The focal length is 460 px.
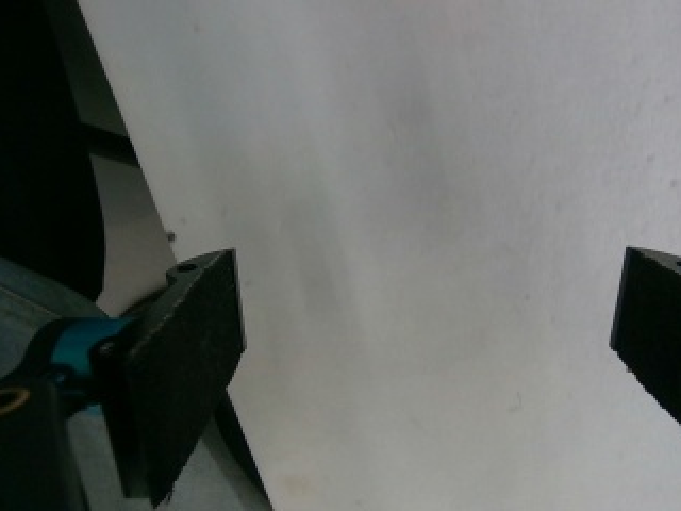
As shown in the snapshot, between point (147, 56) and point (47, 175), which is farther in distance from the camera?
point (47, 175)

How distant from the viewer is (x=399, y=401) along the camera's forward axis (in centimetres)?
17.3

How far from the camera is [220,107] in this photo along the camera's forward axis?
14.3 centimetres

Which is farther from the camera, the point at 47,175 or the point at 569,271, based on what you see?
the point at 47,175

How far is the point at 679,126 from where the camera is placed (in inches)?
5.97

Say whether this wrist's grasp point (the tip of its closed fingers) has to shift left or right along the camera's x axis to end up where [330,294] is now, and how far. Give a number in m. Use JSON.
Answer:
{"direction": "left", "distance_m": 0.021}

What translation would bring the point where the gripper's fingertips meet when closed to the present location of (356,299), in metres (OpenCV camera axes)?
(-0.012, 0.009, 0.050)

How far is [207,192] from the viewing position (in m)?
0.149

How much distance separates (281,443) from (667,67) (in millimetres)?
190

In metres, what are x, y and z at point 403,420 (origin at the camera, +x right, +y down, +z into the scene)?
(0.024, 0.063, 0.175)

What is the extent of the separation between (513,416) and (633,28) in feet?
0.475

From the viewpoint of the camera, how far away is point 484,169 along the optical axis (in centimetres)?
15.2

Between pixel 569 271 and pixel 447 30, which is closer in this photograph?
pixel 447 30

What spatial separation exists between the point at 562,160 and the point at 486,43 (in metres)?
0.047

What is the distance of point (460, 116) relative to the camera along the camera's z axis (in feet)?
0.482

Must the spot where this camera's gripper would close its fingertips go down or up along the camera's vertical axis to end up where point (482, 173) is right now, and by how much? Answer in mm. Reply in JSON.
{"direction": "up", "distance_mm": 34}

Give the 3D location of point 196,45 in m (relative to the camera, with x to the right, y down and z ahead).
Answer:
(-0.042, -0.061, 0.138)

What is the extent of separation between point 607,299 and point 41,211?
0.315m

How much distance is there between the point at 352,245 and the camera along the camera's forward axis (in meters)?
0.156

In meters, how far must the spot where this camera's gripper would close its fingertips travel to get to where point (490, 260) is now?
0.061

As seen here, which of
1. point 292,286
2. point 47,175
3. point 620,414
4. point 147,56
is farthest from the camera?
point 47,175

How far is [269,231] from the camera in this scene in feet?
0.502

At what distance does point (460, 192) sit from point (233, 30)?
86 mm

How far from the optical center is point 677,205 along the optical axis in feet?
0.522

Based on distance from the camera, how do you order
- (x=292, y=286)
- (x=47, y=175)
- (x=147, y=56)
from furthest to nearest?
1. (x=47, y=175)
2. (x=292, y=286)
3. (x=147, y=56)

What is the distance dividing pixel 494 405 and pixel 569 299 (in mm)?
50

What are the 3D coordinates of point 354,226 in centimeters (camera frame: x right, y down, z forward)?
(0.5, -1.0, 15.4)
